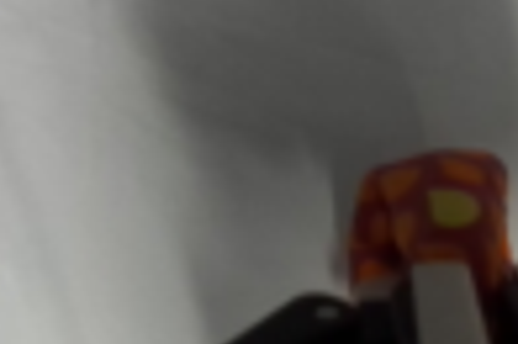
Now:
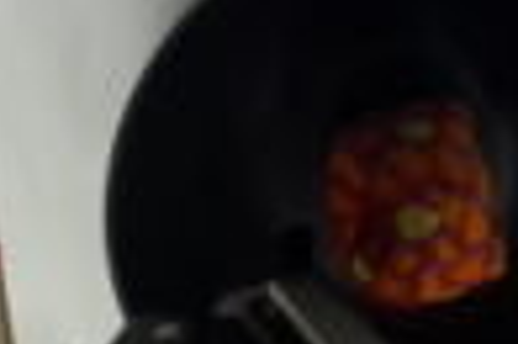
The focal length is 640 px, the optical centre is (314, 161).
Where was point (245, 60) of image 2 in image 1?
out of view
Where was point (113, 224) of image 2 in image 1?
out of view
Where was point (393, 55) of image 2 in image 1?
out of view
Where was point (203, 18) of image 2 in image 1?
out of view
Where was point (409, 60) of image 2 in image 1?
out of view
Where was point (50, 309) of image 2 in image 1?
out of view
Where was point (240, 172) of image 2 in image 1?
out of view
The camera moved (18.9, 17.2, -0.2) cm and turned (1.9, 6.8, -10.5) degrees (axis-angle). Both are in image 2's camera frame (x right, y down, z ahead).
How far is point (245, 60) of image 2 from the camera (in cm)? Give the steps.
In image 1: out of view, so can't triangulate
Estimated depth ≈ 20.7 cm
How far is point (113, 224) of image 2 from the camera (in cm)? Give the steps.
In image 1: out of view, so can't triangulate
Estimated depth ≈ 17.3 cm
